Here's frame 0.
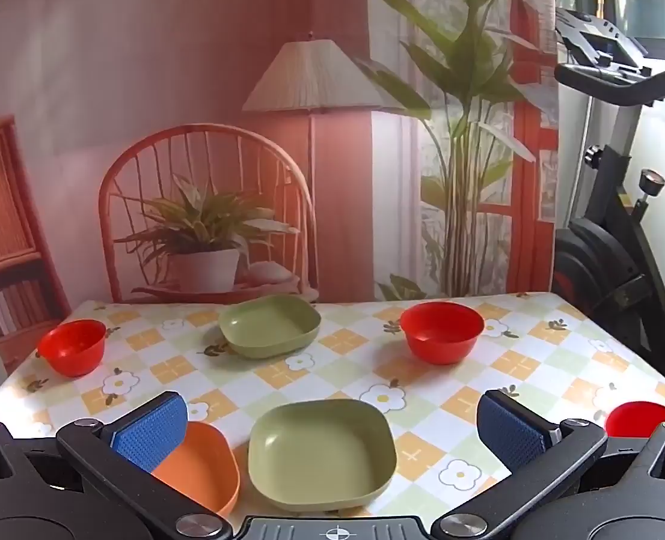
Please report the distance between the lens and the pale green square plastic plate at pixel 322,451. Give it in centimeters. About 45.5 cm from the camera.
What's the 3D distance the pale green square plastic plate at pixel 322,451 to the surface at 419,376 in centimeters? It comes to 18.1 cm.
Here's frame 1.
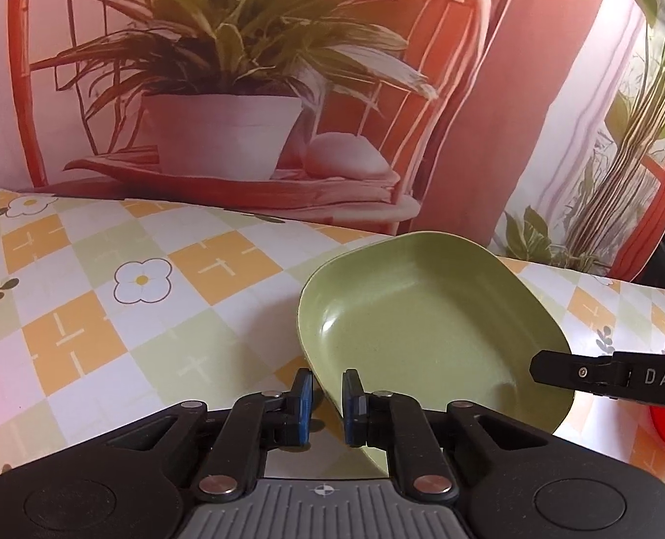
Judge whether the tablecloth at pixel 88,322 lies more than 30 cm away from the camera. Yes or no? No.
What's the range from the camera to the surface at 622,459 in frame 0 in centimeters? I'd say 7.6 cm.
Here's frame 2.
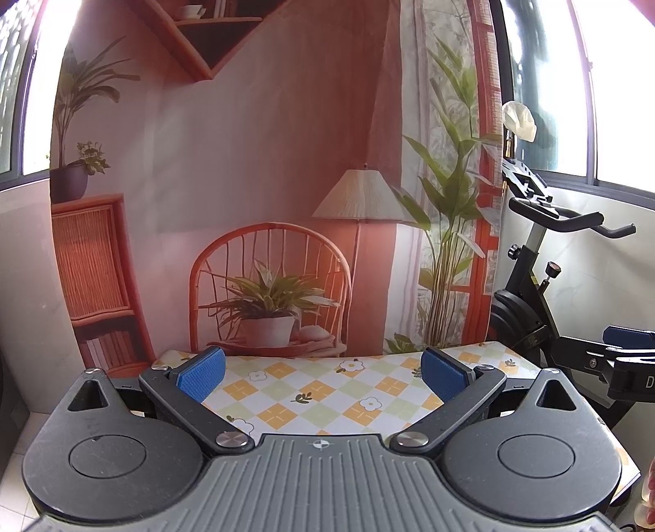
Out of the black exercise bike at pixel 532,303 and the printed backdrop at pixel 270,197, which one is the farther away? The black exercise bike, it's more distant.
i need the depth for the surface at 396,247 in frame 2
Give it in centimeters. 79.3 cm.
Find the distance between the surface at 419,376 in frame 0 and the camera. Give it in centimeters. Its depth is about 57.3 cm.
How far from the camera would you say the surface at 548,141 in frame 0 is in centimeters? 80.9 cm from the camera.
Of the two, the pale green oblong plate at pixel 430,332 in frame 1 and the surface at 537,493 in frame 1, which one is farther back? I'd go with the pale green oblong plate at pixel 430,332 in frame 1.
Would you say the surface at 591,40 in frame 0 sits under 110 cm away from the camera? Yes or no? Yes.
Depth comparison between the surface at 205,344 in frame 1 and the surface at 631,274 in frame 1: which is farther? The surface at 631,274 in frame 1 is the farther one.
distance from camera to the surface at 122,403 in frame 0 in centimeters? Somewhere near 53.6 cm.
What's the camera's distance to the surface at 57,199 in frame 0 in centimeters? Approximately 73.7 cm.
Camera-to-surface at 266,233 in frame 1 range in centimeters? Approximately 26.4 cm.
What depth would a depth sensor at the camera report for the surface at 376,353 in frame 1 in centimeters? Looks like 19.3 cm.
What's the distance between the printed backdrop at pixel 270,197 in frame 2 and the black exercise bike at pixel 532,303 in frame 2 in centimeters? It's about 88.9 cm.
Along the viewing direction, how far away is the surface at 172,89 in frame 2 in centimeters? Roughly 51.0 cm.
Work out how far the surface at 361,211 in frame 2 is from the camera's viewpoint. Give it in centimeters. 73.0 cm.
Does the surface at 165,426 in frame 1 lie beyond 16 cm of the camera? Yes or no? No.
